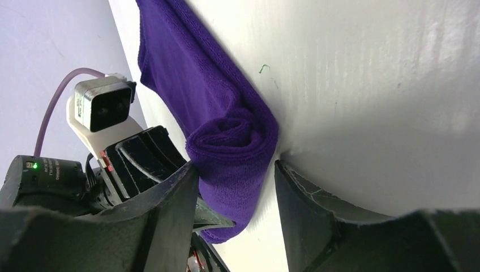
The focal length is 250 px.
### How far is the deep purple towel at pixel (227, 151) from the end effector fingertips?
0.018m.

